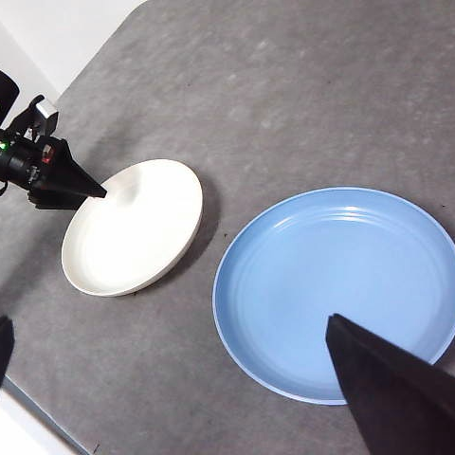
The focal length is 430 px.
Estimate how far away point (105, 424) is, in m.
0.409
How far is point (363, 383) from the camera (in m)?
0.102
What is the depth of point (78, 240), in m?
0.551
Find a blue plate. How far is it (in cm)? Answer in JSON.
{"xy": [358, 253], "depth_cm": 38.0}
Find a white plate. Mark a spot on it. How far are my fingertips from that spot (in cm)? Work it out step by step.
Where the fingertips would meet: at (173, 328), depth ≈ 12.3 cm
White plate: at (127, 237), depth ≈ 52.8 cm
Ahead = object depth − fingertip depth = 52.8 − 12.3 = 40.5 cm
Right of the fingertips ≈ -5.3 cm
Down from the fingertips ≈ -1.6 cm
Distance = √(ahead² + right² + down²) = √(40.5² + (-5.3)² + (-1.6)²) = 40.9 cm
